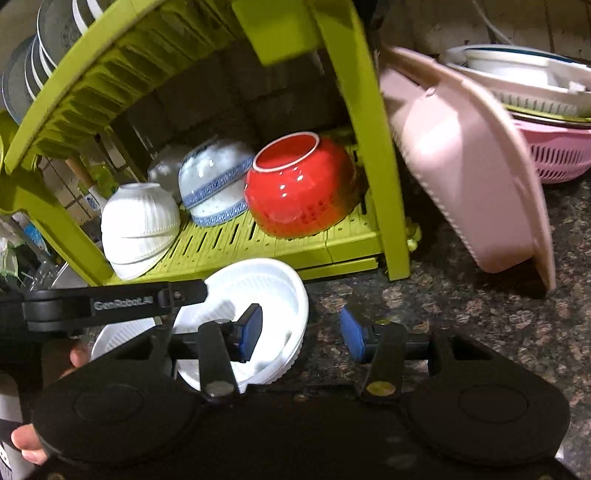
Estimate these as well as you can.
The width of the red bowl seen at [300, 189] is one hundred seven millimetres.
Seen from the camera, the white bowl seen at [140, 209] lies at a depth of two hundred eighty-eight millimetres.
